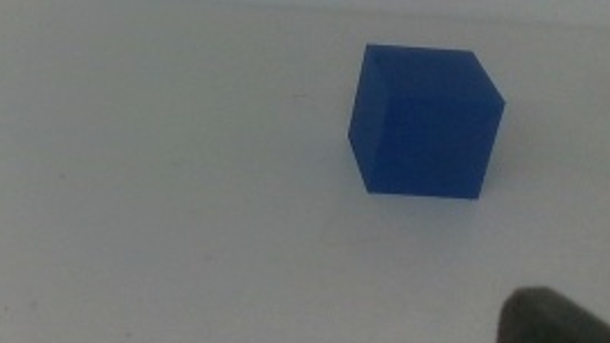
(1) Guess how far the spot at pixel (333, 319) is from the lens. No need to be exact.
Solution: 393 millimetres, roughly.
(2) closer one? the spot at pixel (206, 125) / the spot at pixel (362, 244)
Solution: Should be the spot at pixel (362, 244).
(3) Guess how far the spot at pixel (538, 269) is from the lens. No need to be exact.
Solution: Close to 439 millimetres.
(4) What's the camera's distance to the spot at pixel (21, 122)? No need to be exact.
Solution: It's 490 millimetres away.
